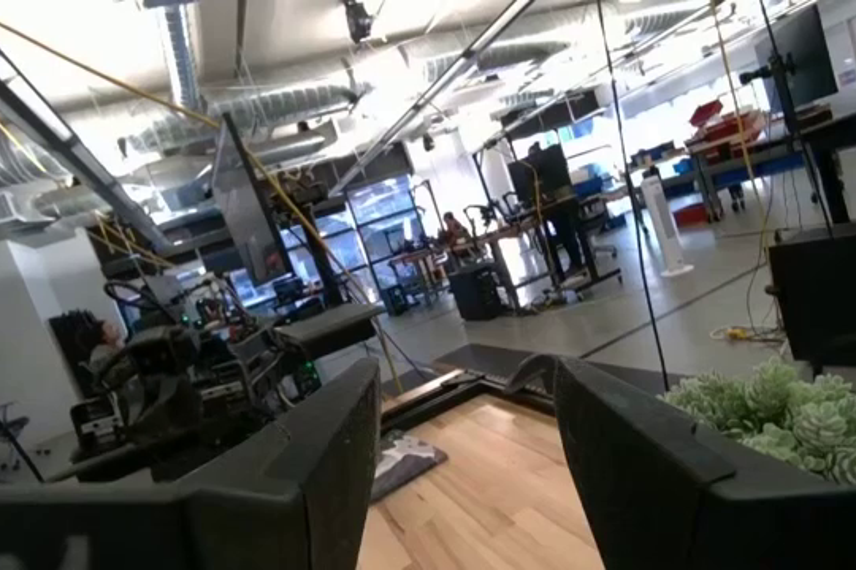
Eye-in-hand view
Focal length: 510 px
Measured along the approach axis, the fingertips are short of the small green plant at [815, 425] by 4.7 inches.
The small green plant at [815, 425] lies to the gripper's right.
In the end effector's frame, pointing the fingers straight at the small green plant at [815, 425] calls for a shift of 7.3 inches right and 3.8 inches down.
